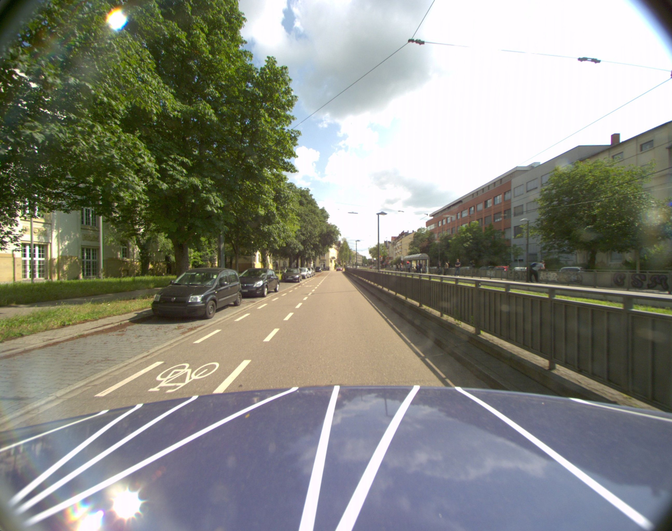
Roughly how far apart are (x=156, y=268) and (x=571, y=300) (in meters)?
43.8

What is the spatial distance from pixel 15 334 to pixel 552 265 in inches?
1618

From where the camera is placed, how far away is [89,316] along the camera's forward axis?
719 cm

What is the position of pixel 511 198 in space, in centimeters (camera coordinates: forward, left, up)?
(5278, -3886, 1554)

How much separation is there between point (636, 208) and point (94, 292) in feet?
118

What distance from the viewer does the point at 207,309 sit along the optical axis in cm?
699

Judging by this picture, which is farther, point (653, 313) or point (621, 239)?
point (621, 239)

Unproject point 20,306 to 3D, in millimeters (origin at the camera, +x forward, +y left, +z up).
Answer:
(8689, 11654, -1398)

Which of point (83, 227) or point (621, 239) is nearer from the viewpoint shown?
point (621, 239)

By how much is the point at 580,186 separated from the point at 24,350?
36.6m

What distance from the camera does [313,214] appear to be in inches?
1501

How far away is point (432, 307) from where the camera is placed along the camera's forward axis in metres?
6.07

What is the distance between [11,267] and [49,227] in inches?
175

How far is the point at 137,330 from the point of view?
624 centimetres

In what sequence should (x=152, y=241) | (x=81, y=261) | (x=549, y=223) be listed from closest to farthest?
(x=81, y=261), (x=549, y=223), (x=152, y=241)

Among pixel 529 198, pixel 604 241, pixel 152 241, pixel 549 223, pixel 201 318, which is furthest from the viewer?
pixel 529 198

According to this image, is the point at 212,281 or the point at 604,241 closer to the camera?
the point at 212,281

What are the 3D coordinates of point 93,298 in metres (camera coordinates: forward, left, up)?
(10.99, 11.36, -1.43)

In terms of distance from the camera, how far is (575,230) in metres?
25.4

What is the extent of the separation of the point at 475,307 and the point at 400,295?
496cm

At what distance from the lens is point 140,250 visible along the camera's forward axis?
1050 inches

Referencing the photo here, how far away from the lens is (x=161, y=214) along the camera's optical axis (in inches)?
450

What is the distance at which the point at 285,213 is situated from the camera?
824 inches
